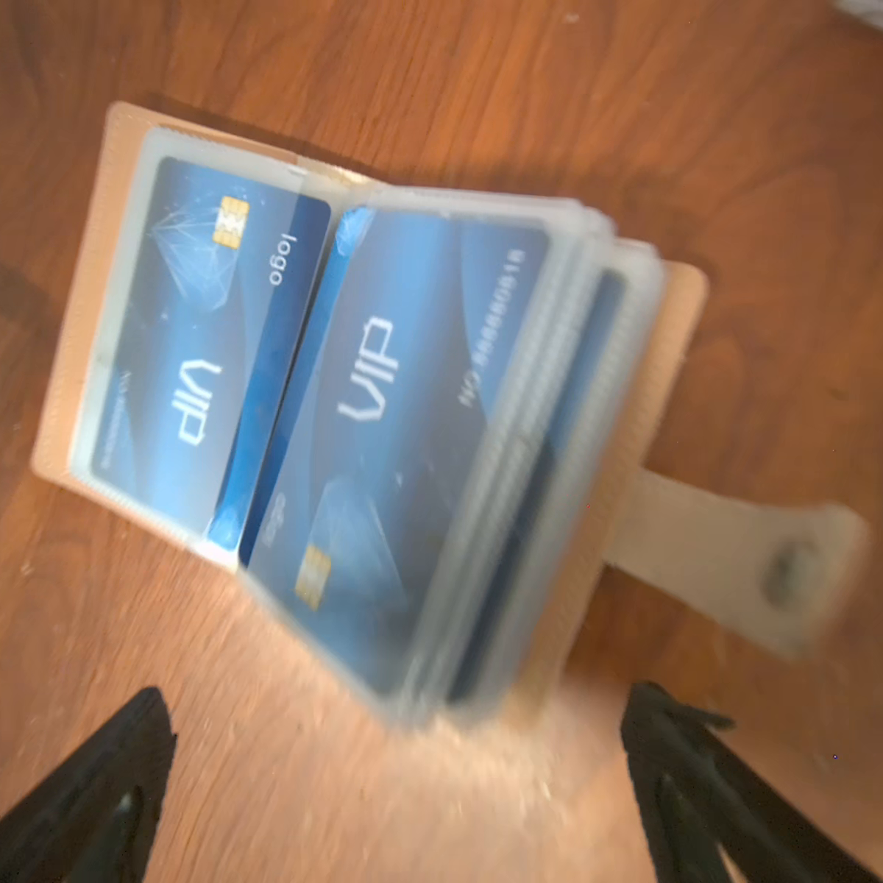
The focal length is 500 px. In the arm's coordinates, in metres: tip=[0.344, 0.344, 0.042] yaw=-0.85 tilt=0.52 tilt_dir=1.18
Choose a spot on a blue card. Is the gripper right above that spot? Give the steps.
Blue card: pixel (427, 280)
Where the gripper would land: (435, 647)
Gap right in the image: about 0.003 m
Gap up in the image: about 0.079 m
Image right, in the arm's axes = (cos(yaw), sin(yaw)) = (cos(-0.85), sin(-0.85)) = (0.660, -0.751)
Image up, in the arm's axes = (-sin(yaw), cos(yaw)) = (0.751, 0.660)
Move = gap right * image right + gap up * image up = 0.003 * (0.660, -0.751) + 0.079 * (0.751, 0.660) = (0.061, 0.050) m
Goal = tip + move = (0.344, 0.344) + (0.061, 0.050) = (0.405, 0.394) m
Distance to move = sqrt(0.061^2 + 0.050^2) = 0.079 m
Lined up (within 0.02 m)? 0.079 >= 0.02, so no
